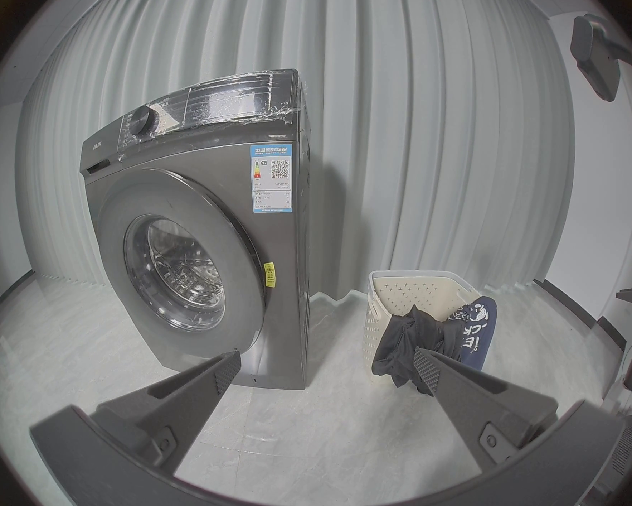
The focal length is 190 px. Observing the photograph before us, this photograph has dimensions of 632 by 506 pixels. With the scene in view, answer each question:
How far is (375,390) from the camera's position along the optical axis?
54.1 centimetres

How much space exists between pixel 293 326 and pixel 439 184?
97.0 centimetres

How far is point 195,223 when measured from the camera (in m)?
0.278

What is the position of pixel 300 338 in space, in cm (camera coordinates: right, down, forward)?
(-4.0, 20.8, 42.7)

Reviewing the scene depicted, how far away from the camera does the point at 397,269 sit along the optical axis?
988 mm

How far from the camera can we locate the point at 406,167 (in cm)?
76.9

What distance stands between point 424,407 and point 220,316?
701 millimetres

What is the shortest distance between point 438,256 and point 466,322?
615 mm

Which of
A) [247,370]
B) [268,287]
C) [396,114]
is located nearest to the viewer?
[268,287]

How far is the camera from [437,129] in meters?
0.647

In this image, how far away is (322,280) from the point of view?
102.9cm

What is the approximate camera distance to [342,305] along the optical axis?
99.6 centimetres

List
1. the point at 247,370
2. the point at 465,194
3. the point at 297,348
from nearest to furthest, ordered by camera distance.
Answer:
the point at 297,348 → the point at 247,370 → the point at 465,194

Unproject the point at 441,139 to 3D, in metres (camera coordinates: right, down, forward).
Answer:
(0.569, -0.530, 0.672)

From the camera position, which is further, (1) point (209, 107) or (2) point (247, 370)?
(2) point (247, 370)

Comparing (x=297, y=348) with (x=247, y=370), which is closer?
(x=297, y=348)

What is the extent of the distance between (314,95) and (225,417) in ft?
4.068

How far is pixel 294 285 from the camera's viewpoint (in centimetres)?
36.2

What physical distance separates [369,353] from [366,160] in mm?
819

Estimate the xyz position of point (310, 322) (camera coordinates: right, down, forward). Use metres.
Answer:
(-0.029, 0.338, 0.873)

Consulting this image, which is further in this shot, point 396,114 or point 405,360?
point 396,114

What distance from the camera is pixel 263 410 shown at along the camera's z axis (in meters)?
0.477

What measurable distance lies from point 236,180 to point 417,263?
93.4 cm
